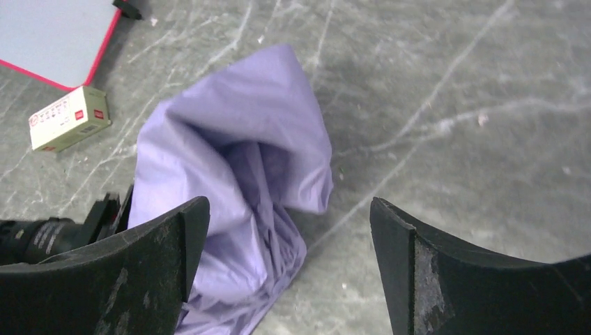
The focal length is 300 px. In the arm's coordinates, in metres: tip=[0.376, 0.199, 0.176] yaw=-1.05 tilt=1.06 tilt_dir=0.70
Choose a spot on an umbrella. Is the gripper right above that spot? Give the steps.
Umbrella: pixel (237, 153)
Spot straight below the gripper: (349, 210)
Error right in the image ≈ -0.068 m
Error up in the image ≈ 0.042 m
Image right, in the arm's axes = (cos(yaw), sin(yaw)) = (cos(-1.05), sin(-1.05)) = (0.498, -0.867)
Image up, in the arm's axes = (-sin(yaw), cos(yaw)) = (0.867, 0.498)
Move = error right × image right + error up × image up = -0.068 × (0.498, -0.867) + 0.042 × (0.867, 0.498) = (0.003, 0.080) m
Target = tip + move = (0.376, 0.199) + (0.003, 0.080) = (0.379, 0.279) m
Length of the move = √(0.003² + 0.080²) = 0.080 m
Lined up (within 0.02 m)? 0.080 ≥ 0.02, so no
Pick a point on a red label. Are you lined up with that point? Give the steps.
Red label: pixel (79, 114)
Spot straight below the gripper: (349, 210)
Error right in the image ≈ -0.355 m
Error up in the image ≈ 0.130 m
Image right, in the arm's axes = (cos(yaw), sin(yaw)) = (cos(-1.05), sin(-1.05)) = (0.498, -0.867)
Image up, in the arm's axes = (-sin(yaw), cos(yaw)) = (0.867, 0.498)
Move = error right × image right + error up × image up = -0.355 × (0.498, -0.867) + 0.130 × (0.867, 0.498) = (-0.064, 0.373) m
Target = tip + move = (0.376, 0.199) + (-0.064, 0.373) = (0.312, 0.572) m
Length of the move = √((-0.064)² + 0.373²) = 0.378 m
Lined up (within 0.02 m)? 0.378 ≥ 0.02, so no
